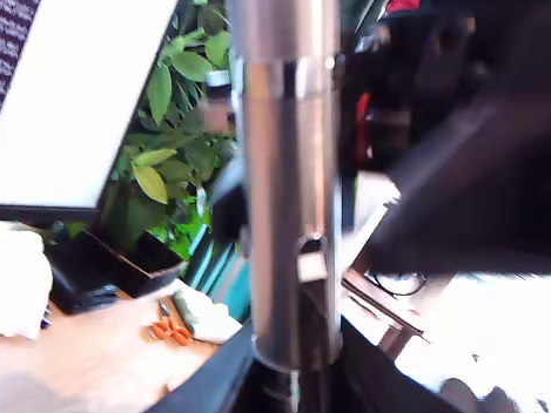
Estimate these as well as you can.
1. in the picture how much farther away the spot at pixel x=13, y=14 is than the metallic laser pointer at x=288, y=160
About 32.6 centimeters.
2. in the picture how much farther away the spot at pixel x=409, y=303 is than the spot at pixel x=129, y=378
About 183.1 centimeters.
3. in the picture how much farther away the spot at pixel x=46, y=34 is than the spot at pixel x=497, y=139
About 33.1 centimeters.
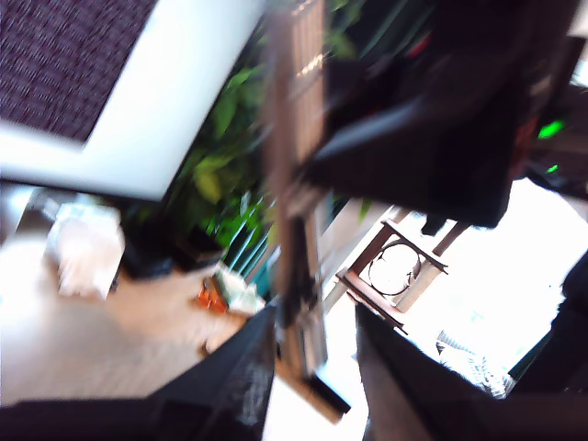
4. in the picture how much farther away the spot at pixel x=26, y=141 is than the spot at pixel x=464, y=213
About 22.3 centimeters.
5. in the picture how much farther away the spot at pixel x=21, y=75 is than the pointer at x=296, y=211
About 23.9 centimeters.
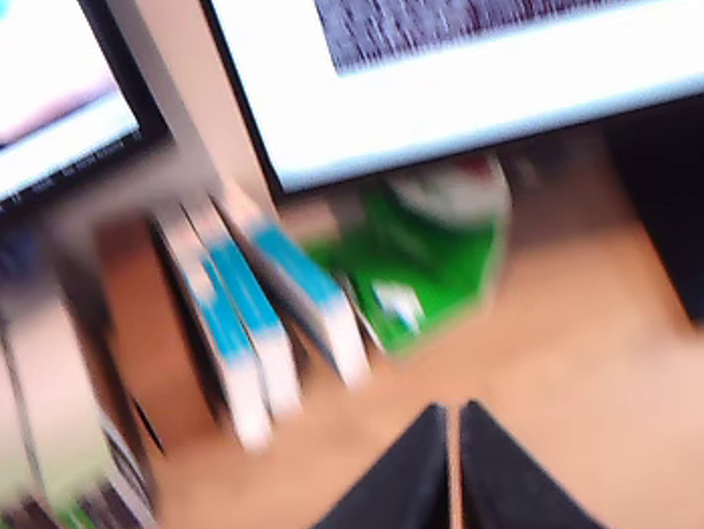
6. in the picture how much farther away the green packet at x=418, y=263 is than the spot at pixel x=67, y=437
About 8.9 centimeters.
